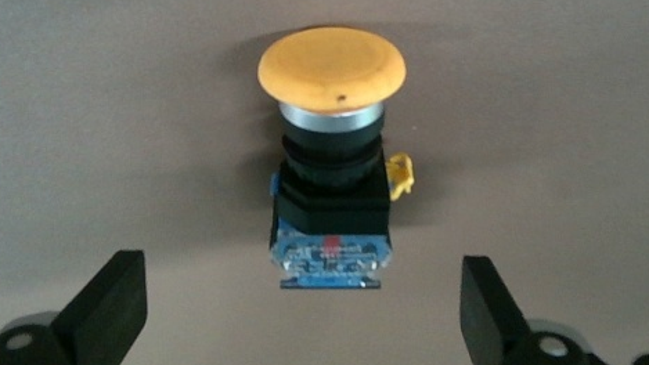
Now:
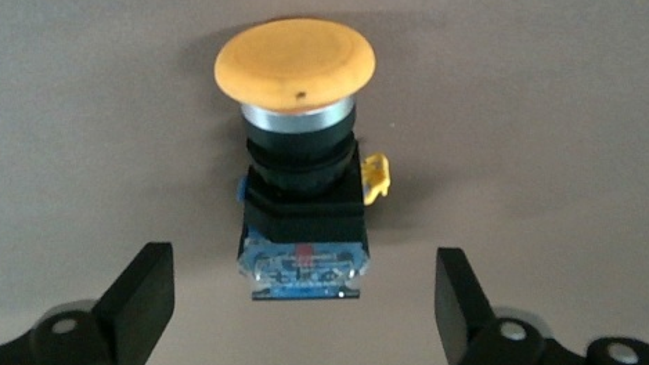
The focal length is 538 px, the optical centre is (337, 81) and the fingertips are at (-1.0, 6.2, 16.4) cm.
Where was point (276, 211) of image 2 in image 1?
[307, 205]
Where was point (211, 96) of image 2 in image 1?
[248, 96]
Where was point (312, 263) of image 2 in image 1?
[338, 254]
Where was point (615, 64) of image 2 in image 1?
[622, 75]
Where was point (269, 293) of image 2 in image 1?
[296, 282]
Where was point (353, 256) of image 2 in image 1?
[377, 249]
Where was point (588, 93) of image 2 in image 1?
[597, 102]
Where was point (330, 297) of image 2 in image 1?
[353, 287]
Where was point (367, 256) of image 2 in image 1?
[390, 249]
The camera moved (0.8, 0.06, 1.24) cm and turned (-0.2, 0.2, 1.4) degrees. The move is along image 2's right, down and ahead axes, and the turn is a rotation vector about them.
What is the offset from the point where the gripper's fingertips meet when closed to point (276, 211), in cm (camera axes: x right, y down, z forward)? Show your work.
In image 1: (307, 205)
Lens distortion: small
With the camera's turn undone = (307, 205) rotated by (0.2, -0.2, -1.4) degrees = (308, 204)
Disparity in x = 308 - 276 = 32 px
Pixels from centre = 308 - 337 = -29 px
Depth = (focal length × move right - pixels from centre × move ahead) / disparity = (538 × 0.8 - (-29) × 1.24) / 32 = (430.4 - (-35.96)) / 32 = 466.36 / 32 = 14.6 cm
Right of the camera = (x - centre x) × depth / focal length = (276 - 337) × 14.6 / 538 = -1.7 cm
Down from the camera = (y - centre y) × depth / focal length = (211 - 81) × 14.6 / 538 = 3.5 cm
Offset = (right, down, depth) - fingertips = (-1.7, 3.5, 14.6) - (-1.0, 6.2, 16.4) = (-0.7, -2.7, -1.8) cm
Between the fingers? no
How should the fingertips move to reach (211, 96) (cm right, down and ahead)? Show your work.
In image 1: (248, 96)
Lens distortion: small
With the camera's turn undone = (248, 96) rotated by (0.2, -0.2, -1.4) degrees = (246, 96)
Disparity in x = 246 - 211 = 35 px
Pixels from centre = 246 - 337 = -91 px
Depth = (focal length × move right - pixels from centre × move ahead) / disparity = (538 × 0.8 - (-91) × 1.24) / 35 = (430.4 - (-112.84)) / 35 = 543.24 / 35 = 15.5 cm
Right of the camera = (x - centre x) × depth / focal length = (211 - 337) × 15.5 / 538 = -3.6 cm
Down from the camera = (y - centre y) × depth / focal length = (96 - 81) × 15.5 / 538 = 0.4 cm
Offset = (right, down, depth) - fingertips = (-3.6, 0.4, 15.5) - (-1.0, 6.2, 16.4) = (-2.6, -5.8, -0.9) cm
Between the fingers? no
